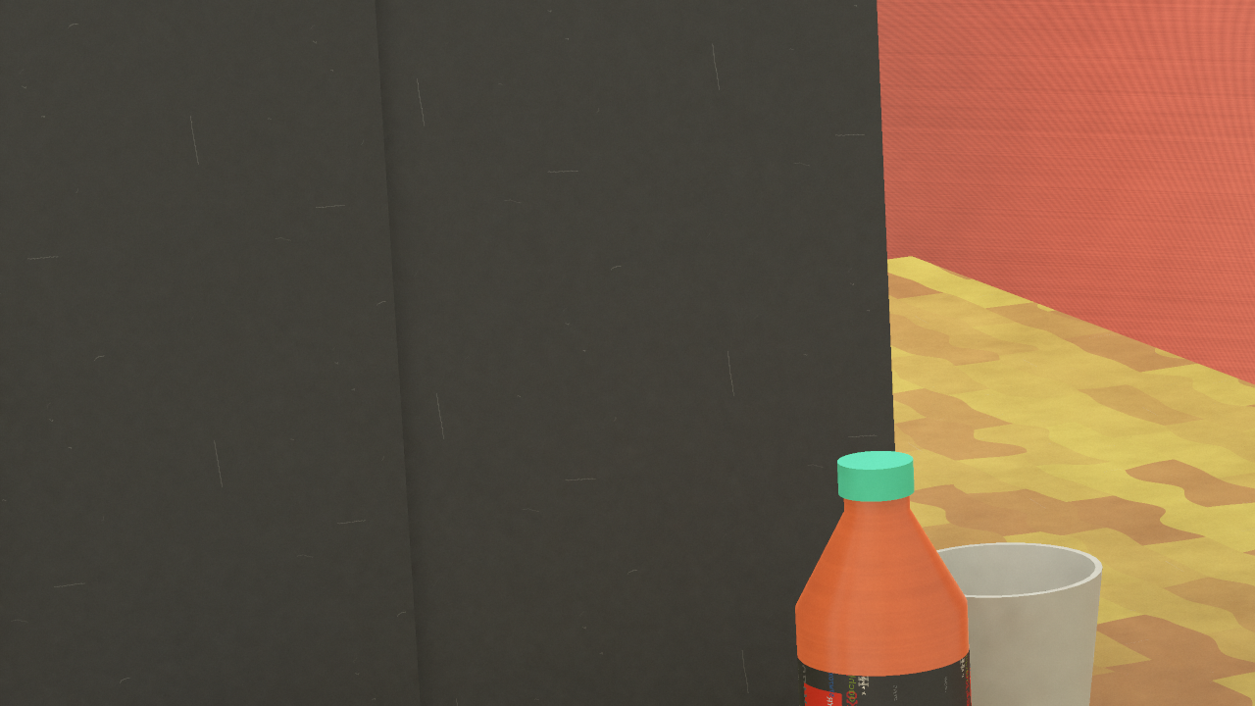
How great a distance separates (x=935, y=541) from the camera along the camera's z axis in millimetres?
2469

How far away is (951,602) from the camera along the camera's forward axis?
1.842 metres

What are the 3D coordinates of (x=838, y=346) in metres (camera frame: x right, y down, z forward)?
(0.090, -0.003, 1.988)

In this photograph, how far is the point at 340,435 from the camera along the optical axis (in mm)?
1894

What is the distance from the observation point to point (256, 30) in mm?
1842

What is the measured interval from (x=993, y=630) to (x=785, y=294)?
6.54 inches

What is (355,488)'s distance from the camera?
1902mm

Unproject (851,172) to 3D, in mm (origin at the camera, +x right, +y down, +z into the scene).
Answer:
(95, -76, 1976)

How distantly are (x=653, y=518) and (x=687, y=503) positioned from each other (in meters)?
0.016

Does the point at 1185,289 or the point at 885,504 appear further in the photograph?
the point at 1185,289

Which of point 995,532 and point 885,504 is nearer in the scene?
point 885,504

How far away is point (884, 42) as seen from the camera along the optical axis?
17.506ft

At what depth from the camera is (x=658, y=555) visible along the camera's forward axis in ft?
6.473

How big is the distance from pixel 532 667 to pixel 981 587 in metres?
0.215

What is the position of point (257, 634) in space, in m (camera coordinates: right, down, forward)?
(-0.149, 0.113, 1.885)

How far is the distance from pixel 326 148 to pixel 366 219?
0.036 metres

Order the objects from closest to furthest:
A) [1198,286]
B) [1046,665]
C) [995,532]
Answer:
[1046,665] < [995,532] < [1198,286]

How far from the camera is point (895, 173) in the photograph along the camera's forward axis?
5.366m

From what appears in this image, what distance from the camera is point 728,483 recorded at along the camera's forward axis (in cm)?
198.0

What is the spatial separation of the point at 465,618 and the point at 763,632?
13.8 cm

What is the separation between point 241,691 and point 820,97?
0.348m

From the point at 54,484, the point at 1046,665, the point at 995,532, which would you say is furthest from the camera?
the point at 995,532

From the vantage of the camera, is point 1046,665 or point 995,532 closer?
point 1046,665
